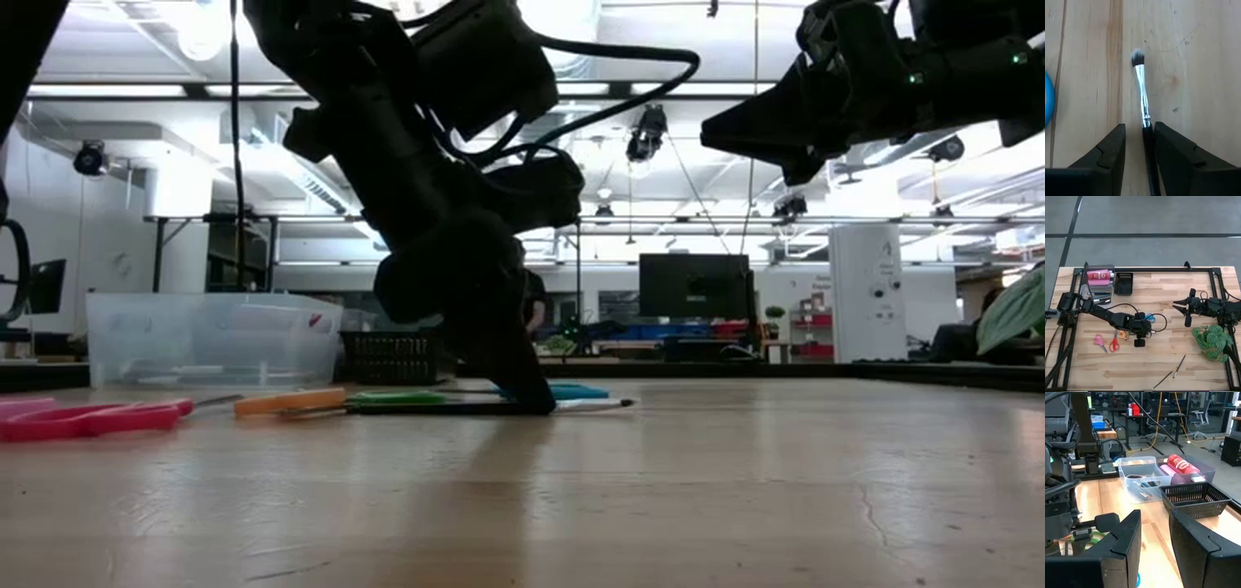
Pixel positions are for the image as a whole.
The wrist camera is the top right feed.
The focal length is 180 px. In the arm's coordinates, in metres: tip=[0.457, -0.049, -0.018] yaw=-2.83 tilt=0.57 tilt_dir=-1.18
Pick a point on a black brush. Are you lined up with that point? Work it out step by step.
Black brush: pixel (1139, 86)
Going straight down, the gripper lands at: (1140, 130)
Error right in the picture ≈ 0.001 m
Error up in the picture ≈ 0.028 m
Picture right, in the arm's axes = (cos(yaw), sin(yaw)) = (cos(-2.83), sin(-2.83)) = (-0.952, -0.307)
Picture up, in the arm's axes = (-sin(yaw), cos(yaw)) = (0.307, -0.952)
Move = error right × picture right + error up × picture up = 0.001 × (-0.952, -0.307) + 0.028 × (0.307, -0.952) = (0.008, -0.027) m
Target = tip + move = (0.457, -0.049) + (0.008, -0.027) = (0.465, -0.076) m
Length of the move = √(0.008² + (-0.027)²) = 0.028 m
Lined up (within 0.02 m)? 0.028 ≥ 0.02, so no
